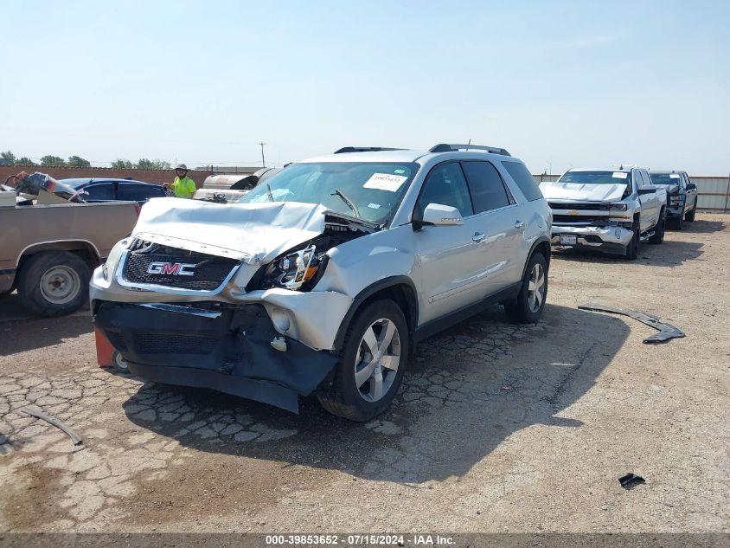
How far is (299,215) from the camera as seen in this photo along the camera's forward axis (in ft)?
12.7

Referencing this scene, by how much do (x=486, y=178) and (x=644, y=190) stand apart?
875 centimetres

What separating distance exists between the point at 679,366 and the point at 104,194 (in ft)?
30.8

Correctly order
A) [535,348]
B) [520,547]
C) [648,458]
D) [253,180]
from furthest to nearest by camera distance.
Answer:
[253,180] > [535,348] > [648,458] > [520,547]

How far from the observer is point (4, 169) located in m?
22.6

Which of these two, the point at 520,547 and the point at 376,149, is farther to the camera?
the point at 376,149

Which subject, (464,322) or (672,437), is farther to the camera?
(464,322)

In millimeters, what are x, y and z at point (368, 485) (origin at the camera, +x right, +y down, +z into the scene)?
(22, 1170, 3297)

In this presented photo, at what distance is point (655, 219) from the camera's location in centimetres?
1479

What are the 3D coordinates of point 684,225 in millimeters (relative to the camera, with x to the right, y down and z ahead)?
(11434, -1734, 21290)

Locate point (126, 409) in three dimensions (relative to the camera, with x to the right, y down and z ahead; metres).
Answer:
(-1.69, 0.96, 4.23)

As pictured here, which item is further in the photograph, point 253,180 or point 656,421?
point 253,180

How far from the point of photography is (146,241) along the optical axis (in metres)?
4.01

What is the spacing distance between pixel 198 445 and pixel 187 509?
0.70m

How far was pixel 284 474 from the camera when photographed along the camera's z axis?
338 cm

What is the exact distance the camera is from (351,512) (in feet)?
9.93

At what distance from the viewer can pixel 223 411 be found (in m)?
4.16

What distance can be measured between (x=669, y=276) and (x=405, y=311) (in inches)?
308

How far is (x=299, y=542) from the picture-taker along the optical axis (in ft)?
9.22

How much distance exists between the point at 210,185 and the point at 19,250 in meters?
12.4

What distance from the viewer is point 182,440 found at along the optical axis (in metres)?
3.77

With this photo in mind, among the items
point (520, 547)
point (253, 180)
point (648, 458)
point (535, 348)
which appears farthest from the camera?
point (253, 180)

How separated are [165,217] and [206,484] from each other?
6.20 feet
